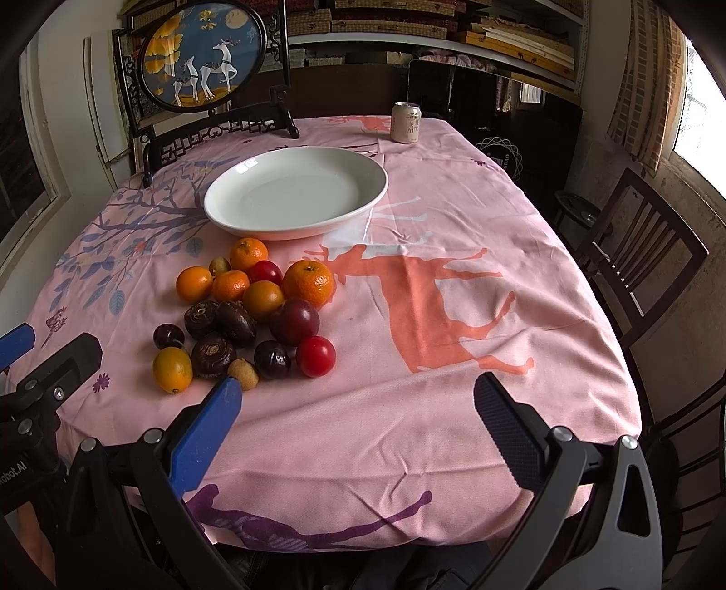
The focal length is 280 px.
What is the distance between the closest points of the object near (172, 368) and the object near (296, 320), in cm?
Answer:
Around 7.3 centimeters.
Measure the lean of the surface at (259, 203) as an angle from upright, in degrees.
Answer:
Around 88°.
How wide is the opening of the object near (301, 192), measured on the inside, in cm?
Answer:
Around 24.6 centimeters.
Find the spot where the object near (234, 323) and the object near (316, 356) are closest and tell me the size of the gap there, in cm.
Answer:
Around 4.0 centimeters.
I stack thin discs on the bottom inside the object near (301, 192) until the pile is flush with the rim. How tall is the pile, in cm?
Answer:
Around 2.9 centimeters.
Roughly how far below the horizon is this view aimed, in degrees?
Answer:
Around 49°.
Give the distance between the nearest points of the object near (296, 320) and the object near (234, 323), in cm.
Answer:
Around 1.4 centimeters.
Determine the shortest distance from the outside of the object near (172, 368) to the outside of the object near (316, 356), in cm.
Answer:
Around 8.8 centimeters.
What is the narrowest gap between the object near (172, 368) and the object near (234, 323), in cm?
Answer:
Around 3.5 centimeters.
